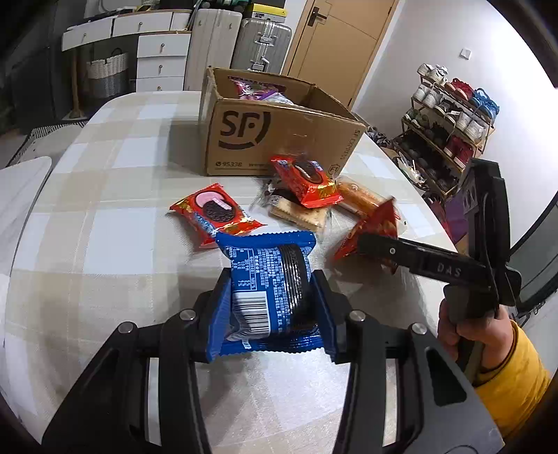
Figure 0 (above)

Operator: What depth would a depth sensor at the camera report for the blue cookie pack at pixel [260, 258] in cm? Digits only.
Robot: 12.3
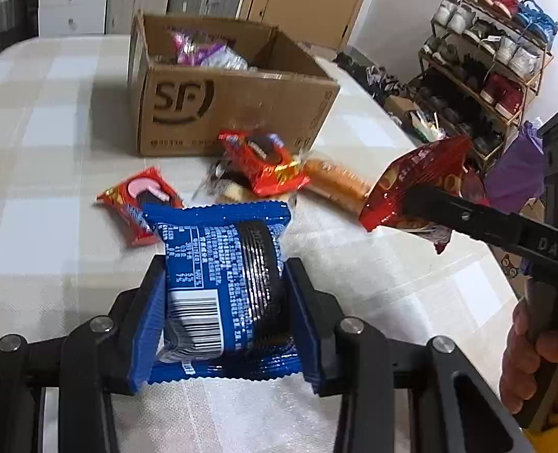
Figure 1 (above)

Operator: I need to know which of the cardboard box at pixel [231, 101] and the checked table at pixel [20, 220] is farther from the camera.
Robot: cardboard box
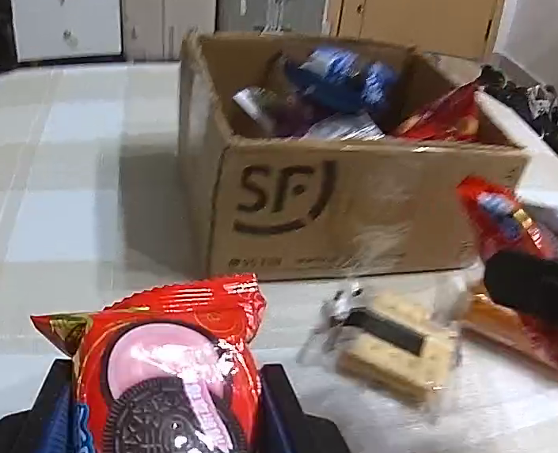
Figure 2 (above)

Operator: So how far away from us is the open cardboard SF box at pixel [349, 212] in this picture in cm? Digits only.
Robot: 29.0
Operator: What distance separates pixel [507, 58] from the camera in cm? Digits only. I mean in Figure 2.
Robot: 308.8
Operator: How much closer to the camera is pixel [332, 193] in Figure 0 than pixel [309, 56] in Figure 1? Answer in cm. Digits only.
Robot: 11.1
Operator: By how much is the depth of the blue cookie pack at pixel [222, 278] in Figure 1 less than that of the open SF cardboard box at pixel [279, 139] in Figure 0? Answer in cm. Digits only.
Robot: 15.8
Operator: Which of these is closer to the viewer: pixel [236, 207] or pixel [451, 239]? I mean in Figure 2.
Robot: pixel [236, 207]
